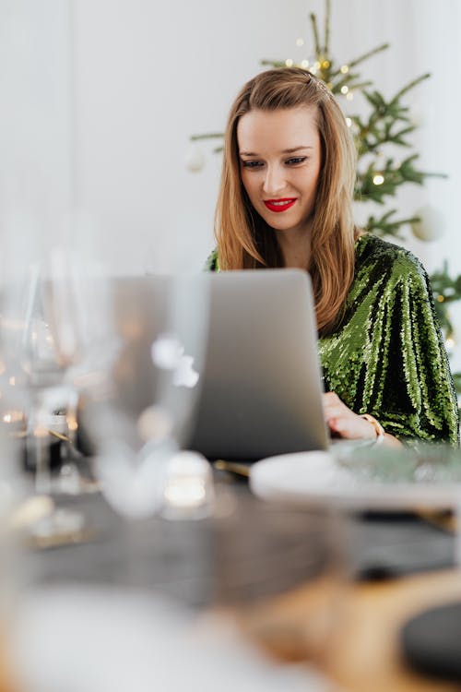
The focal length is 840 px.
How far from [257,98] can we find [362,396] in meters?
0.63

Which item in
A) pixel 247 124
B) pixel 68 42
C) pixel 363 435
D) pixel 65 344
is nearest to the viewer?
pixel 65 344

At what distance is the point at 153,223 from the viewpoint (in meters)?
3.64

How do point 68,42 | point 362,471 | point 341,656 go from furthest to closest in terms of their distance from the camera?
point 68,42, point 362,471, point 341,656

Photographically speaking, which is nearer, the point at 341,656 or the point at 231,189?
the point at 341,656

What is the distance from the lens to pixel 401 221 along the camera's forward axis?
2607mm

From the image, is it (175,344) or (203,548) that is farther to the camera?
(175,344)

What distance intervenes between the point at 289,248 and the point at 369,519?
3.86 ft

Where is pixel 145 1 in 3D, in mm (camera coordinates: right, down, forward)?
(-371, -1499, 3641)

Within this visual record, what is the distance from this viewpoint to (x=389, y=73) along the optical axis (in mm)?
3387

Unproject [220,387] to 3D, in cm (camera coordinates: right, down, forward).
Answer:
(-1, 5, 93)

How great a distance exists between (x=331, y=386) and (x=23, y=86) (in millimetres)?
2192

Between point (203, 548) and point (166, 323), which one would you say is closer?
point (203, 548)

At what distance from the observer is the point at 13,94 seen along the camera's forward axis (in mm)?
3170

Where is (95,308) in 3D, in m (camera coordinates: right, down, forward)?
(-0.14, -0.04, 0.86)

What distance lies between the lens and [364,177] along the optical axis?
2.59m

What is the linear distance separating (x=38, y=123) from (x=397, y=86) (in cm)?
145

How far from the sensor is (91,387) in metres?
0.87

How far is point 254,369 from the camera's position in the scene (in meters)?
0.92

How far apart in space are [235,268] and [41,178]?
1817 millimetres

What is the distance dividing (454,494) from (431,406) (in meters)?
0.96

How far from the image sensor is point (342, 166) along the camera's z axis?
1670 millimetres

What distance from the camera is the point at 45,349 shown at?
2.75 ft
